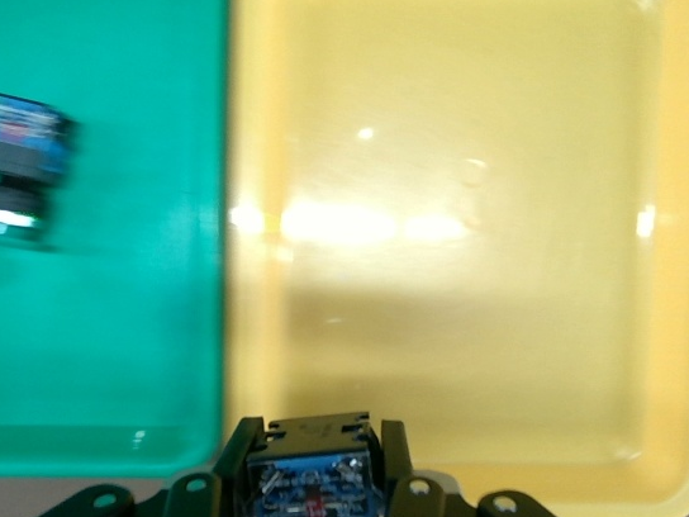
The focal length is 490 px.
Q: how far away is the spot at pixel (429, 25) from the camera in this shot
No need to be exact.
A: Roughly 29cm.
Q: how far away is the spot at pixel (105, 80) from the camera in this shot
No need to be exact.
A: Roughly 29cm.
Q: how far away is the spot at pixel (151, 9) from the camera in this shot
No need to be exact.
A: Roughly 29cm.
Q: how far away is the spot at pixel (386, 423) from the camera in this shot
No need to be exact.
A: Roughly 15cm.
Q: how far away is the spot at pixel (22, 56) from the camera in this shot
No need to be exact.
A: Roughly 29cm.
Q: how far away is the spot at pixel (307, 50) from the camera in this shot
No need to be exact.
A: Roughly 29cm.
